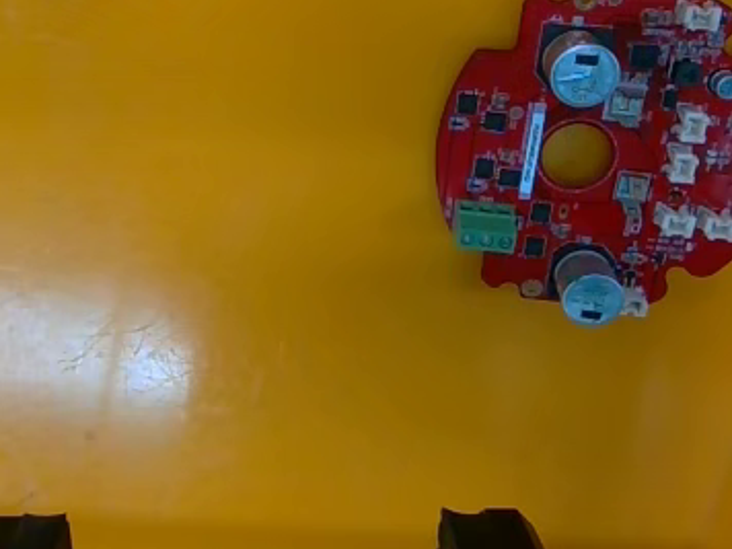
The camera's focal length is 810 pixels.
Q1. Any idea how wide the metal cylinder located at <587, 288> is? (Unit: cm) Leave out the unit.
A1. 1.5

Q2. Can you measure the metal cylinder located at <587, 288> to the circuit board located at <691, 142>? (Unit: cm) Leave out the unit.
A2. 4.7

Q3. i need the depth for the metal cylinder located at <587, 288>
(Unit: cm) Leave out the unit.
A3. 21.6

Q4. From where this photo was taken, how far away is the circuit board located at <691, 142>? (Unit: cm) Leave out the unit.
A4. 20.9

